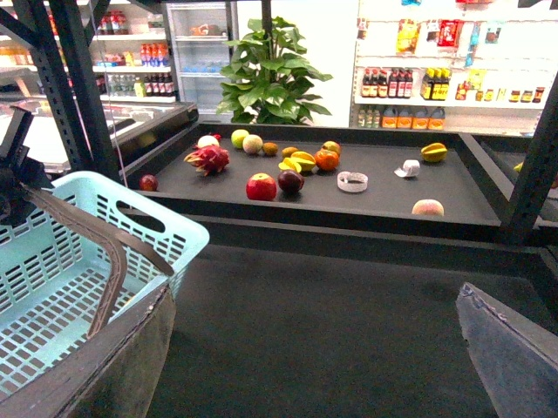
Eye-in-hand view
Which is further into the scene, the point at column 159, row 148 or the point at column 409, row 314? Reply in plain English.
The point at column 159, row 148 is further.
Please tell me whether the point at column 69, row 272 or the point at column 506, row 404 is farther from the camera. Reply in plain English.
The point at column 69, row 272 is further away.
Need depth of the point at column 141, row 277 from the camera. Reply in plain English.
It's roughly 619 millimetres from the lens.
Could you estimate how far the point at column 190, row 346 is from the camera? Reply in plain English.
Its depth is about 628 millimetres.
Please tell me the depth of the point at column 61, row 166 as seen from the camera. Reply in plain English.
Around 954 millimetres.
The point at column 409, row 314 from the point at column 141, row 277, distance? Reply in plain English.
Close to 510 millimetres.
